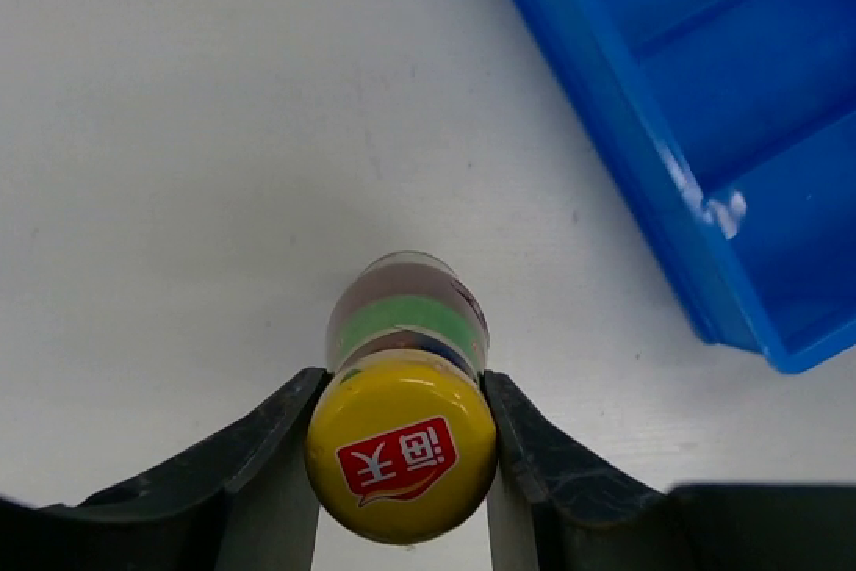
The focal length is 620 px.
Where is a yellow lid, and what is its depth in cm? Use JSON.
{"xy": [399, 448], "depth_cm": 10.9}
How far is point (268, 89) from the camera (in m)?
0.36
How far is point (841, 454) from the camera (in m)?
0.37
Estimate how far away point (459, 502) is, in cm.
11.2
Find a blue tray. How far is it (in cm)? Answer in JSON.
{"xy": [750, 77], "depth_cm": 35.4}
